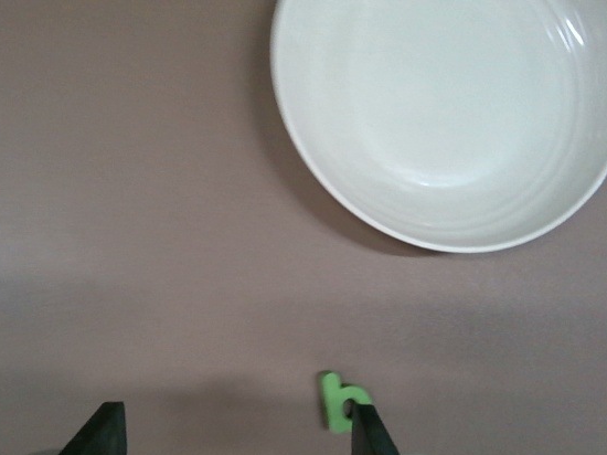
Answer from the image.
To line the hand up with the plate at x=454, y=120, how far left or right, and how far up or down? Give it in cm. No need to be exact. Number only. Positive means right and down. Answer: (+12, -14)
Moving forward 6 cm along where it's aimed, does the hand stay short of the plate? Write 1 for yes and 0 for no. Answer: 1
